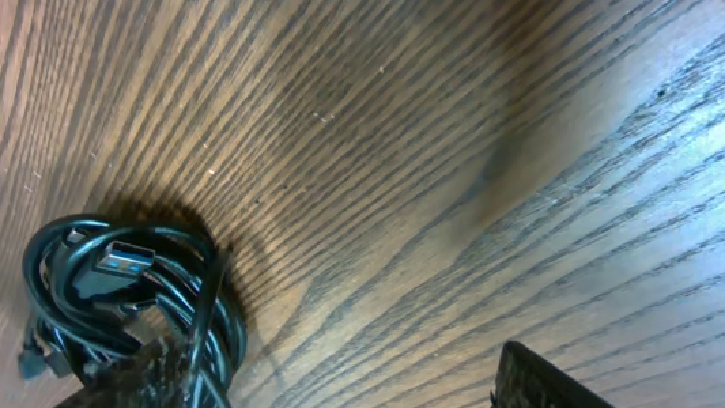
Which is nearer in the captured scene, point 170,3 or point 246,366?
point 170,3

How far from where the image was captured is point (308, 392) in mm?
194

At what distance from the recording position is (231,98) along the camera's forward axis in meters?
0.11

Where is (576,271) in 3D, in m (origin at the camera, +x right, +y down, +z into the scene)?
(0.054, 0.017, 0.113)

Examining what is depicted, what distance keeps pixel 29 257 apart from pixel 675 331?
20.2 cm

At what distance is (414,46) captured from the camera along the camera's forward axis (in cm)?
9.1

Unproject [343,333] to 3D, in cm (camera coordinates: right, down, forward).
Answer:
(-0.7, 4.7, 15.9)

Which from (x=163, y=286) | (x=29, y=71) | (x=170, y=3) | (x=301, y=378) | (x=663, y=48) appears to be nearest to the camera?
(x=663, y=48)

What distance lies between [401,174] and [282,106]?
1.35 inches

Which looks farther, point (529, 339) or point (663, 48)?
point (529, 339)

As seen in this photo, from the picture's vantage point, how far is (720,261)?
0.328ft

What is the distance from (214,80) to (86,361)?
0.15 meters

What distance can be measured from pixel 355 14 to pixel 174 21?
0.05 meters

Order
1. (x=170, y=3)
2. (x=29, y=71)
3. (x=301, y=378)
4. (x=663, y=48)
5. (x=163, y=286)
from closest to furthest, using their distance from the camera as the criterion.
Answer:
(x=663, y=48), (x=170, y=3), (x=29, y=71), (x=163, y=286), (x=301, y=378)

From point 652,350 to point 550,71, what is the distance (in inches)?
3.35

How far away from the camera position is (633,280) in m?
0.11

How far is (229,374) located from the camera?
6.64 inches

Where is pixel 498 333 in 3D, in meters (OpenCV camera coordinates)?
(0.041, 0.039, 0.135)

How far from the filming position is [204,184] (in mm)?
134

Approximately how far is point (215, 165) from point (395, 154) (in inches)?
2.15

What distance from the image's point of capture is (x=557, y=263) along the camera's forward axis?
0.11m

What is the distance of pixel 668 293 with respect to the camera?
10.9 centimetres

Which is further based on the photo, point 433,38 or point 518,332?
point 518,332
